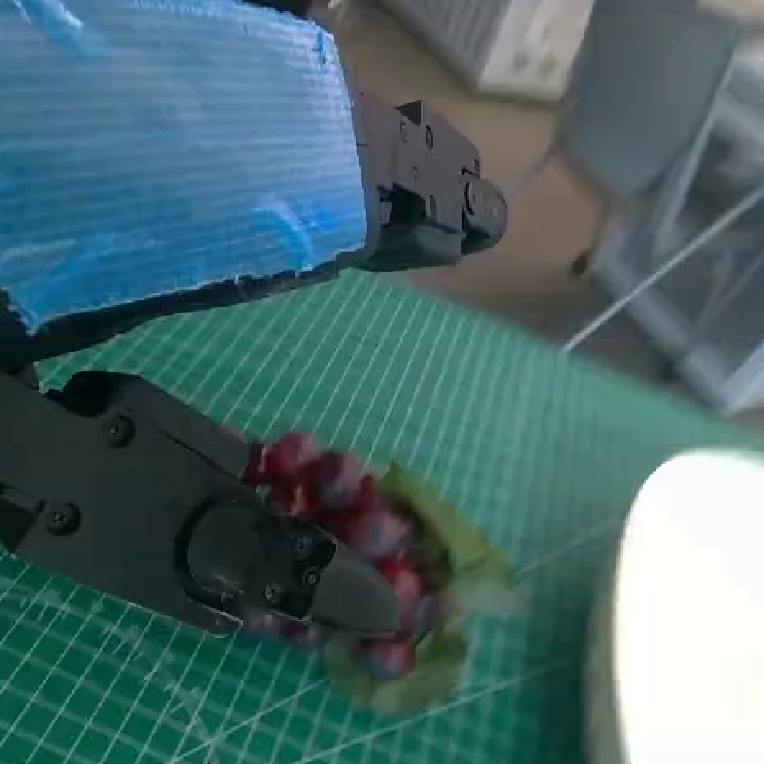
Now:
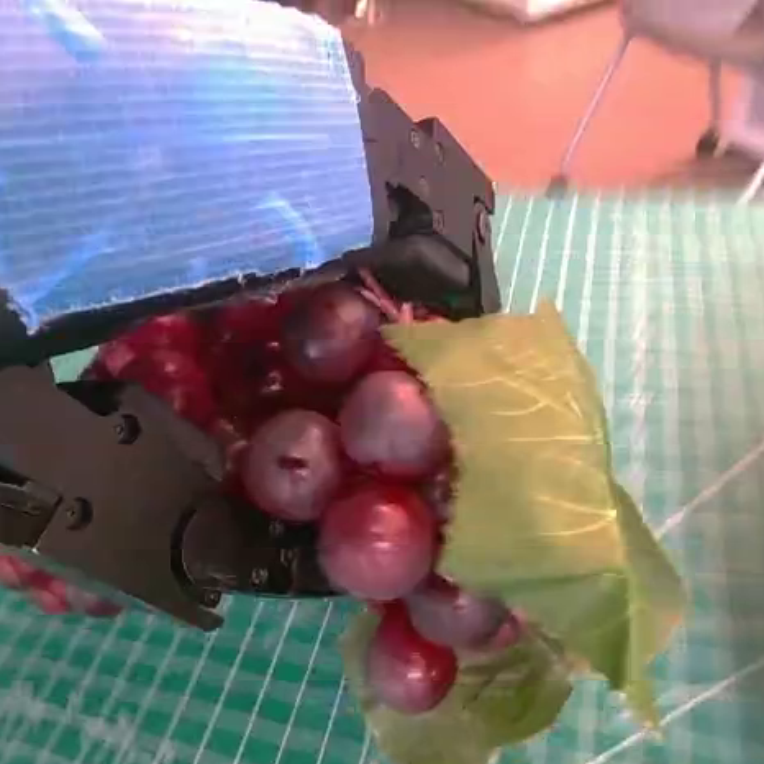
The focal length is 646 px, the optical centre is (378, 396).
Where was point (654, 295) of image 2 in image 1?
[529, 425]
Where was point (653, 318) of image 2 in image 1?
[525, 440]
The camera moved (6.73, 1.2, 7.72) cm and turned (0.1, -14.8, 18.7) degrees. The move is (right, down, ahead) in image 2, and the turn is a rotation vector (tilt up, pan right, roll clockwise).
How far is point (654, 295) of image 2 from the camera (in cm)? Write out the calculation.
In image 1: (529, 425)
Lens distortion: small
With the camera's turn undone = (529, 425) rotated by (-0.1, 14.8, -18.7) degrees = (719, 345)
Shift in x = 719 - 654 = 65 px
Pixels from centre = 719 - 378 = 341 px
Depth = (focal length * move right - pixels from centre * move ahead) / shift = (646 * 6.73 - 341 * 7.72) / 65 = (4347.58 - 2632.52) / 65 = 1715.06 / 65 = 26.4 cm
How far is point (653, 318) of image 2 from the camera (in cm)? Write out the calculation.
In image 1: (525, 440)
Lens distortion: small
With the camera's turn undone = (525, 440) rotated by (-0.1, 14.8, -18.7) degrees = (720, 362)
Shift in x = 720 - 653 = 67 px
Pixels from centre = 720 - 378 = 342 px
Depth = (focal length * move right - pixels from centre * move ahead) / shift = (646 * 6.73 - 342 * 7.72) / 67 = (4347.58 - 2640.24) / 67 = 1707.34 / 67 = 25.5 cm
